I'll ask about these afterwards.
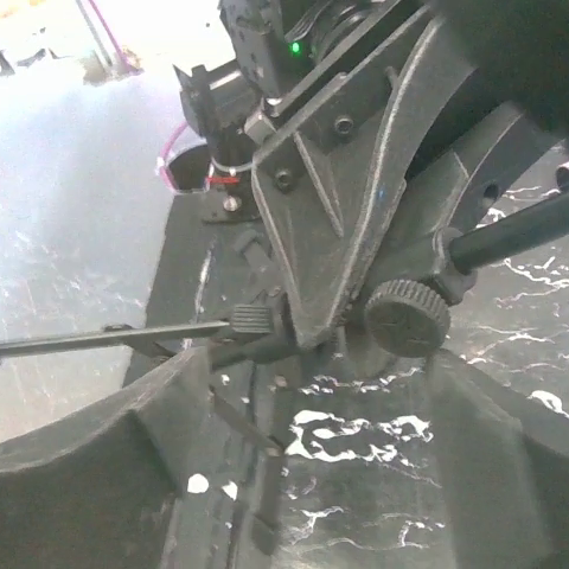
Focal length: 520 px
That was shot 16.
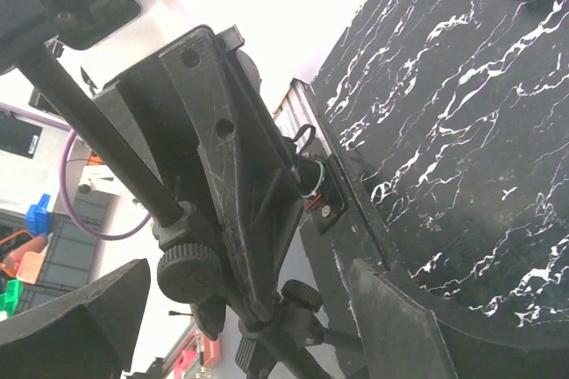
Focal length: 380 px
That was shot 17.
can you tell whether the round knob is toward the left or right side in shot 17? Left.
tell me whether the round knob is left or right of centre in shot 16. Right.
